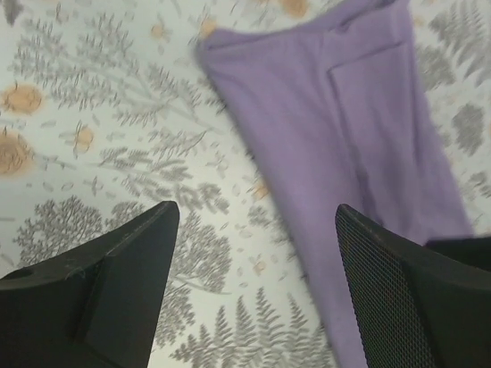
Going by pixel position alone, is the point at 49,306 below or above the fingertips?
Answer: below
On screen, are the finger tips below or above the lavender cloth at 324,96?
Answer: below
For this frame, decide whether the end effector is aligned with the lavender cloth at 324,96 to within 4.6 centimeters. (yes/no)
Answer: no
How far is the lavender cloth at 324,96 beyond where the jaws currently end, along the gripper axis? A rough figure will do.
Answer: 0.17 meters
